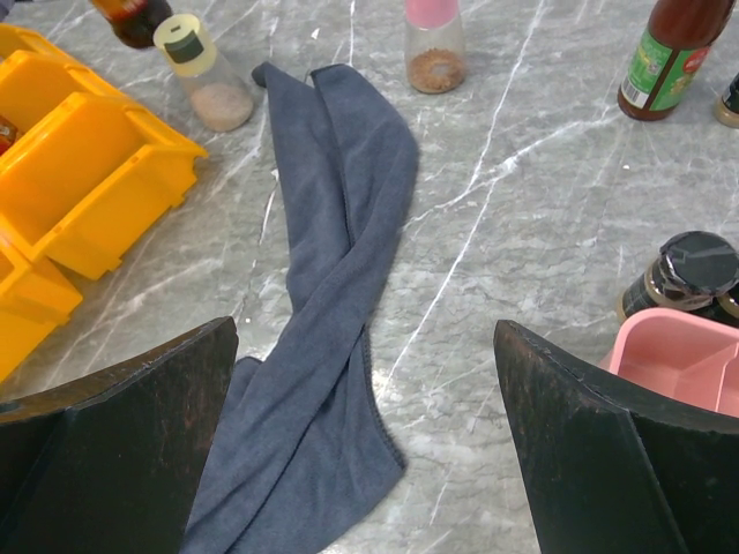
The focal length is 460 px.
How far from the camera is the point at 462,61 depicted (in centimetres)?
45.3

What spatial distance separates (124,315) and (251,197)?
0.168 meters

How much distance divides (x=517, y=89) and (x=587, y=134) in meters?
0.086

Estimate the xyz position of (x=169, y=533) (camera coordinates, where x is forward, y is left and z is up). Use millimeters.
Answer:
(106, 49, -61)

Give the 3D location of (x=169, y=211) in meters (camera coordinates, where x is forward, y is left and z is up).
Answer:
(0.475, 0.220, 0.066)

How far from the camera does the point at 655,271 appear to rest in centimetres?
28.1

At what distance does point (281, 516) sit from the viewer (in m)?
0.337

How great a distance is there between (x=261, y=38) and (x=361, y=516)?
534 mm

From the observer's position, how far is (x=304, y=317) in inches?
14.61

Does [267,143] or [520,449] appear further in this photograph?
[267,143]

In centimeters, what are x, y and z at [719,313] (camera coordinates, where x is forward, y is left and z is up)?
(28.6, -21.8, -2.5)

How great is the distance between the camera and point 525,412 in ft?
0.381

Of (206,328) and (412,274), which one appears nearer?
(206,328)

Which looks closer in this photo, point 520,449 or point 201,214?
point 520,449

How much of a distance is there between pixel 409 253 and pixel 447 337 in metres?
0.084

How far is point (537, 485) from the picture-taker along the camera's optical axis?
4.24 inches

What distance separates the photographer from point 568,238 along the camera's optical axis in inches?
15.35

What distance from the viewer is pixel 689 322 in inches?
10.56

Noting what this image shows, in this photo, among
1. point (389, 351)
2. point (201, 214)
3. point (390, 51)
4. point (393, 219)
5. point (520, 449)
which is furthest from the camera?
point (390, 51)

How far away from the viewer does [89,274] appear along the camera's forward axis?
17.34 inches

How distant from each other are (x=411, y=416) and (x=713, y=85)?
1.359 feet

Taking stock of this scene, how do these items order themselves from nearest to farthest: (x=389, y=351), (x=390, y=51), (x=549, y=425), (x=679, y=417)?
1. (x=679, y=417)
2. (x=549, y=425)
3. (x=389, y=351)
4. (x=390, y=51)

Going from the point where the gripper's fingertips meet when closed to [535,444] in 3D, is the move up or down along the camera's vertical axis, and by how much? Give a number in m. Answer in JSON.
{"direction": "down", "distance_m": 0.023}

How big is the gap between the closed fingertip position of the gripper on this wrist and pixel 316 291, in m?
0.229

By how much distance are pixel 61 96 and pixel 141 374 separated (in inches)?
23.46

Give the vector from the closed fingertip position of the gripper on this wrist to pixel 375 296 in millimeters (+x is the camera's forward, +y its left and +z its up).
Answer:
(243, -3, 0)

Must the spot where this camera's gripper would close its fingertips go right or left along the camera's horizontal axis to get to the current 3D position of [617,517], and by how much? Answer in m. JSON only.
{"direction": "right", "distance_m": 0.043}
